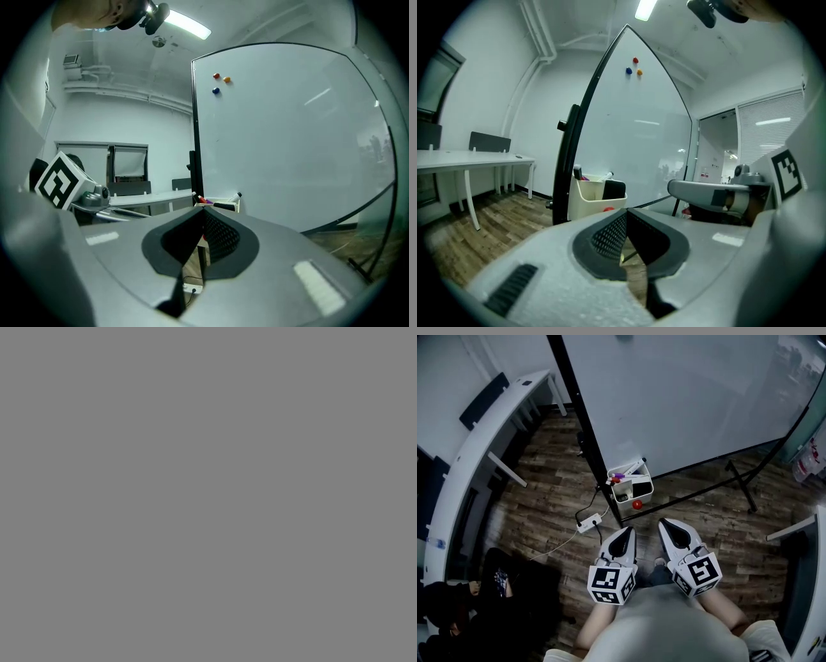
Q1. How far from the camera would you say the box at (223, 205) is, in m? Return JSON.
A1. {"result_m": 0.210}

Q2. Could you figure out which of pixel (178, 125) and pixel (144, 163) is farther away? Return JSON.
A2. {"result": "pixel (178, 125)"}

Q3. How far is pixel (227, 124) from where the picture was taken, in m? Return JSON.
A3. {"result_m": 0.310}

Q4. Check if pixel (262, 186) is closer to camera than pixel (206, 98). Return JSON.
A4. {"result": true}

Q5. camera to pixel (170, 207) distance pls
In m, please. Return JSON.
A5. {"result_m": 1.378}

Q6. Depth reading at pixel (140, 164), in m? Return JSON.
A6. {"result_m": 1.981}

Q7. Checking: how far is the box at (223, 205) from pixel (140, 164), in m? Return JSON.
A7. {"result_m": 2.325}

